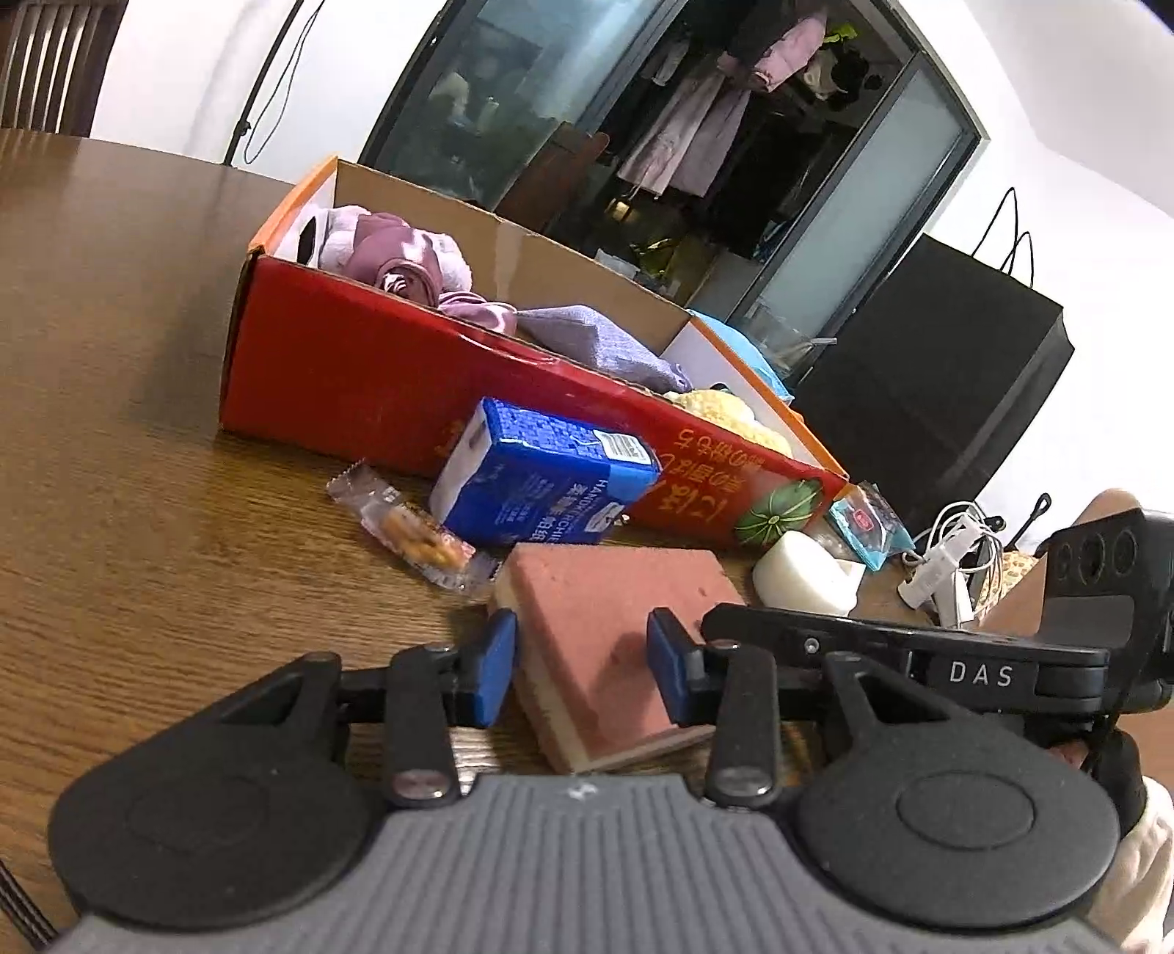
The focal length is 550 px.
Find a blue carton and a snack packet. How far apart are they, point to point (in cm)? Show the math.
Blue carton: pixel (523, 475), depth ≈ 18.2 cm
Snack packet: pixel (434, 551), depth ≈ 17.9 cm
Offset across the image ≈ 4.0 cm
Depth offset = 18.2 - 17.9 = 0.3 cm
Straight-line distance = √(offset across the image² + depth offset²) = √(4.0² + 0.3²) = 4.0 cm
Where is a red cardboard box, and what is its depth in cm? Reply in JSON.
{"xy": [344, 369], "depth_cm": 17.0}
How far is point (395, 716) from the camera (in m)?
0.076
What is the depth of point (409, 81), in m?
1.295
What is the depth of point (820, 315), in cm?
242.8
